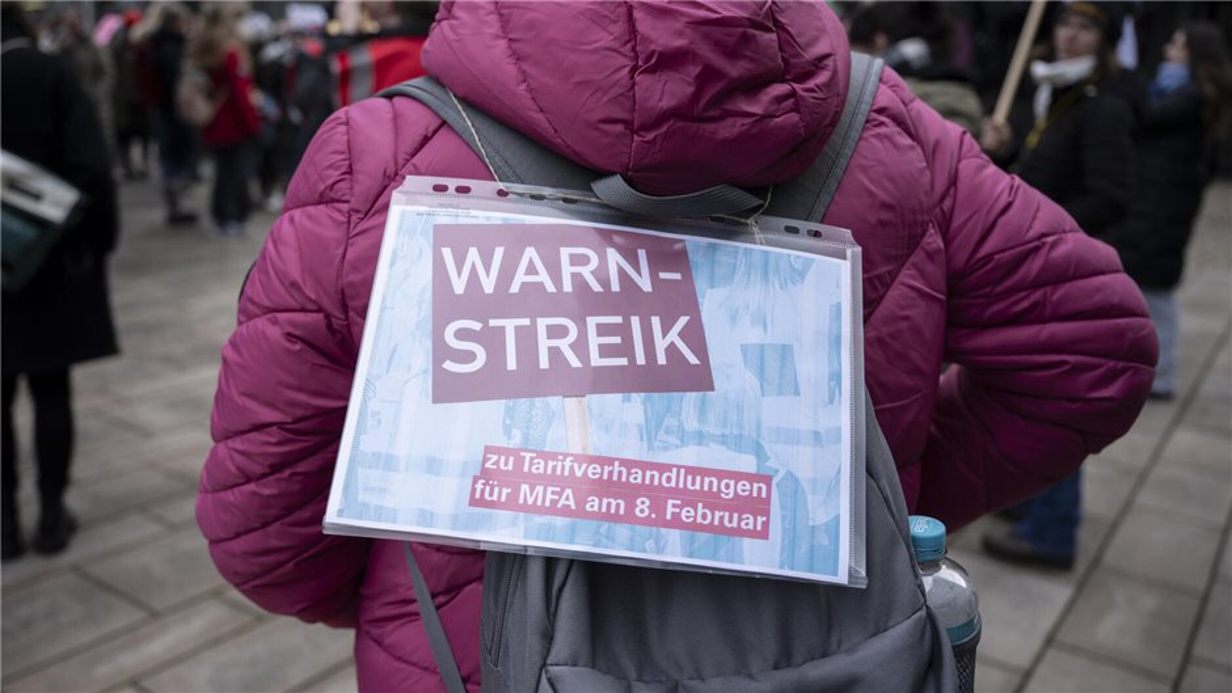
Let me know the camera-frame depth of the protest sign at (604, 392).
41.2 inches

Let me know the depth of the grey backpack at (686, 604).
40.9 inches

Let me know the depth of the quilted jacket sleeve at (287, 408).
44.7 inches

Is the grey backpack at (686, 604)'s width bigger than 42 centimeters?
nope

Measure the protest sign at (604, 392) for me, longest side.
11.8 inches

